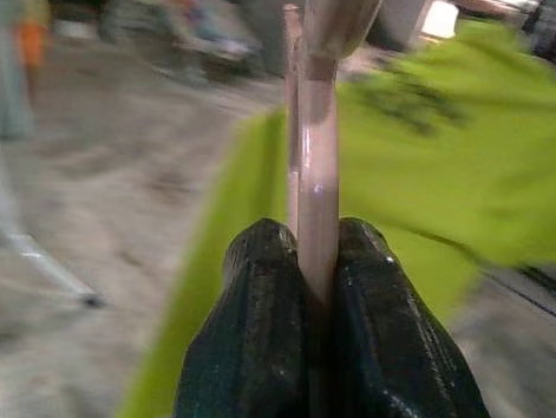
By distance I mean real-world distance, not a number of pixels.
The distance from the spot at pixel column 446, row 129 to the spot at pixel column 332, row 196 is 339 millimetres.
The spot at pixel column 314, row 222 has a depth from the camera of 78 millimetres.
The picture puts the spot at pixel column 332, row 196 at a depth of 80 millimetres.
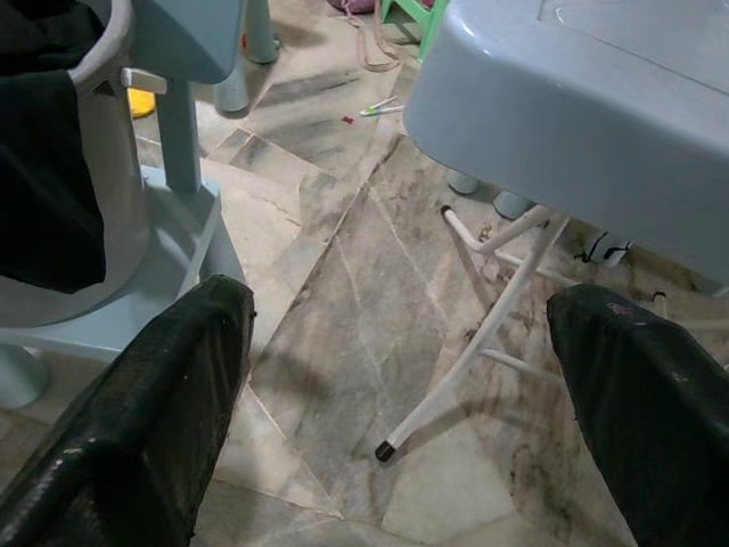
The distance from the spot at pixel column 665, row 111 to the spot at pixel column 388, row 115 is 1228 millimetres.
The spot at pixel column 455, row 508 has a depth from the camera of 770 millimetres.
The picture puts the spot at pixel column 388, row 115 at a depth of 1302 millimetres.
